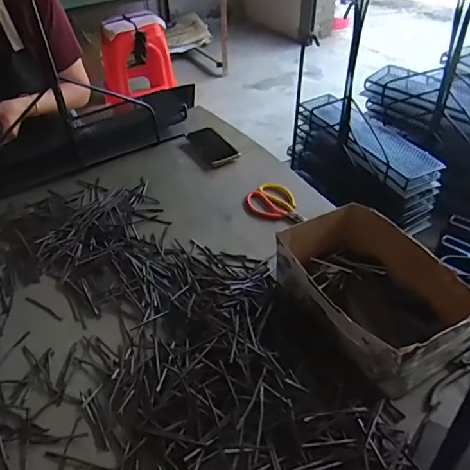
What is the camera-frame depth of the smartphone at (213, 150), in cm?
113.8
